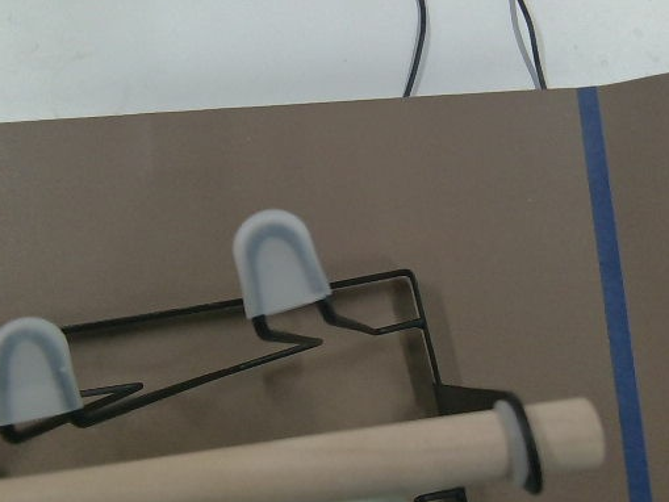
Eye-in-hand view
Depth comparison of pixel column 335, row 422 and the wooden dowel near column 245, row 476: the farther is pixel column 335, row 422.
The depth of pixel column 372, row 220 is 0.310 m.
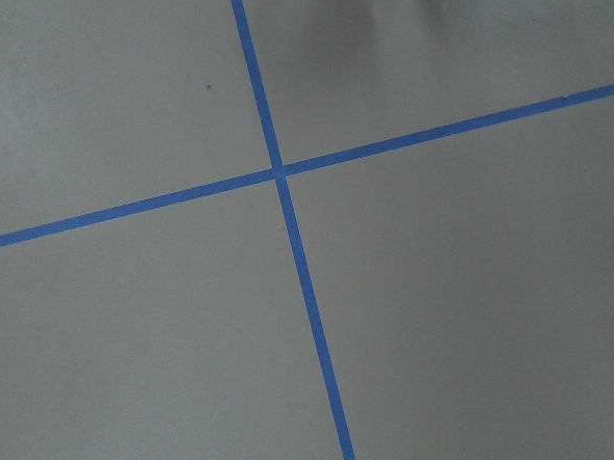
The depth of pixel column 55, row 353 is 0.437 m.
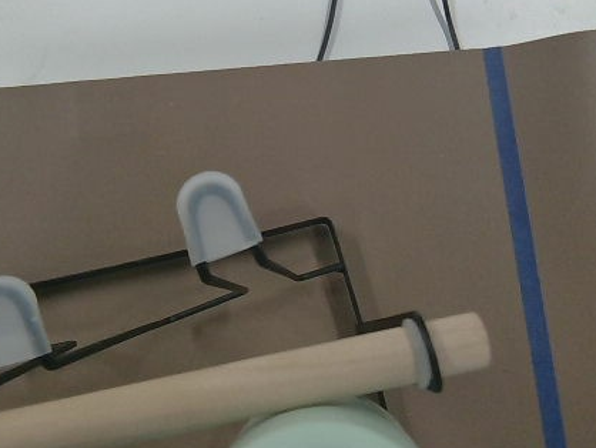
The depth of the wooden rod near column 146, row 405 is 0.157 m.
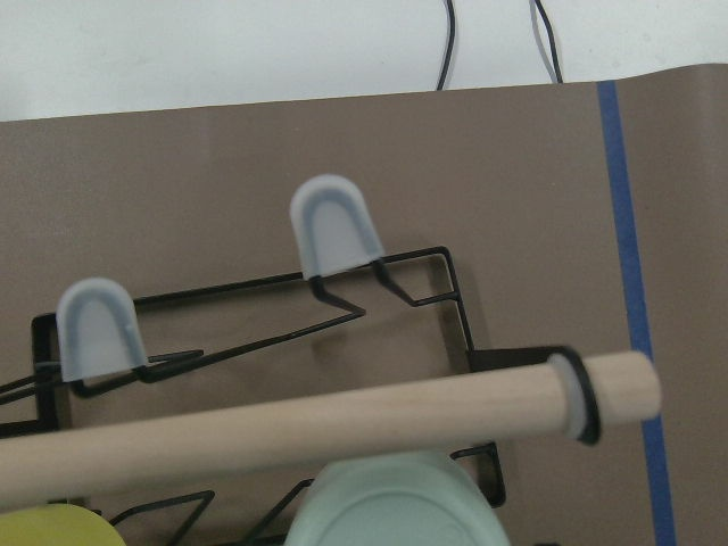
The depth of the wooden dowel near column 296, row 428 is 0.105 m.
